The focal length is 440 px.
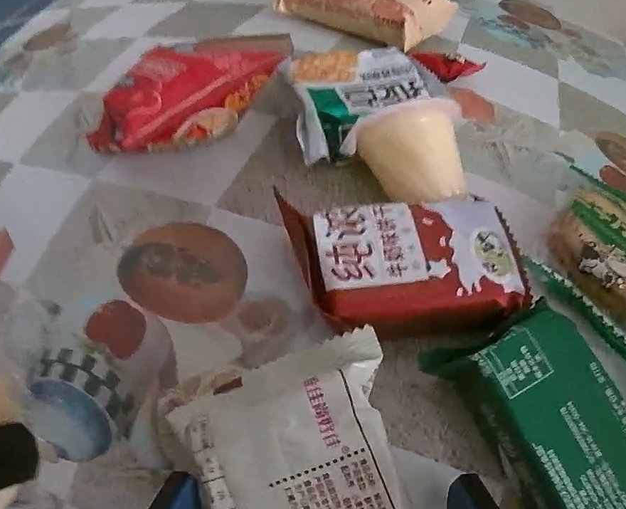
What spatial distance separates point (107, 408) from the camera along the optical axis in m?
0.13

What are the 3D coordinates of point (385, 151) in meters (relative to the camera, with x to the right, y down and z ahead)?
(0.025, -0.037, 0.150)

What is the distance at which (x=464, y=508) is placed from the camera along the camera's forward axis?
0.09 m

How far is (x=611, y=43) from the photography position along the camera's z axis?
28.4 centimetres

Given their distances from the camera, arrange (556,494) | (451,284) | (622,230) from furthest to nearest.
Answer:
(622,230) > (451,284) > (556,494)

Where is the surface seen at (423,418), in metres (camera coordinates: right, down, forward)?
(0.035, 0.050, 0.126)

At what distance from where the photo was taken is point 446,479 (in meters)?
0.12

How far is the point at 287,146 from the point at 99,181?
0.09m

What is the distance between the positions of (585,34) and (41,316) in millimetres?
417

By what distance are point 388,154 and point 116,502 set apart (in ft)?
0.48

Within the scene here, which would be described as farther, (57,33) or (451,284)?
(57,33)

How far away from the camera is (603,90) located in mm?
239

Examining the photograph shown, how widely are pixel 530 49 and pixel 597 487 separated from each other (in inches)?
10.94

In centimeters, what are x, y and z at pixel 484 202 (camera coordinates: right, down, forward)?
(5.8, -2.0, 14.3)

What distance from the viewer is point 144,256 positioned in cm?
16.0

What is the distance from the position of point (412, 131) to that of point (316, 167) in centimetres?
5.0

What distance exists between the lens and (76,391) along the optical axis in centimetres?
13.1

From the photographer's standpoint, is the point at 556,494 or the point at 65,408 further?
the point at 65,408

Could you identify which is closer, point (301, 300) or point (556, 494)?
point (556, 494)

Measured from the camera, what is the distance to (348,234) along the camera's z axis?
133 mm

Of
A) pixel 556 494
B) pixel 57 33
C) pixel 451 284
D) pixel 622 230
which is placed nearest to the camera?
pixel 556 494

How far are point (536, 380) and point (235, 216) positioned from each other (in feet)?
0.40

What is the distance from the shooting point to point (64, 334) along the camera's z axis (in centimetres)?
14.3
